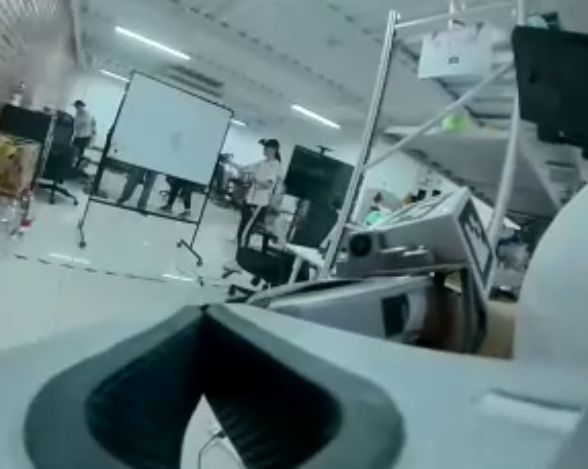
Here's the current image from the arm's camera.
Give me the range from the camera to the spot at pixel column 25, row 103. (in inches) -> I'd estimate 74.4 inches.
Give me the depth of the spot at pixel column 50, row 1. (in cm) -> I'd estimate 149.1 centimeters.
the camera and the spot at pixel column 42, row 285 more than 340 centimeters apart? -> no
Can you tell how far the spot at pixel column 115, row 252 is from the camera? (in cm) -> Estimated at 252.5 centimeters.
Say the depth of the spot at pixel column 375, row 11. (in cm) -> It's roughly 241.6 centimeters from the lens.
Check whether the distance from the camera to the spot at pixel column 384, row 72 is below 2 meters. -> yes
